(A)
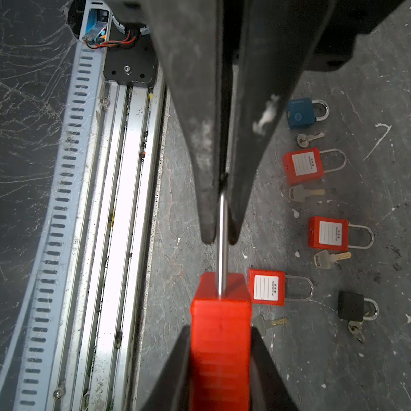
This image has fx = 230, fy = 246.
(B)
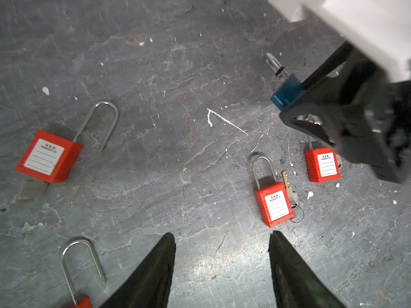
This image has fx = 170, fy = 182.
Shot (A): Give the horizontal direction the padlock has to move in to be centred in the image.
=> Left
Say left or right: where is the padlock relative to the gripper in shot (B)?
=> Right
